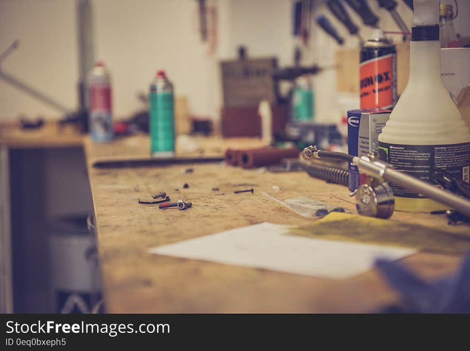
Input: Estimate depth: the cardboard box at pixel (x=363, y=137). I need it in metres. Just the number.
Output: 1.33
Input: Distance of the brown rubber grip at pixel (x=265, y=156) from the lens in metres? Just the number.
Output: 1.69
Input: Say how far the brown rubber grip at pixel (x=265, y=156) is from the orange labeled aerosol can at pixel (x=377, y=72). I need it in metres. Just the number.
Output: 0.36
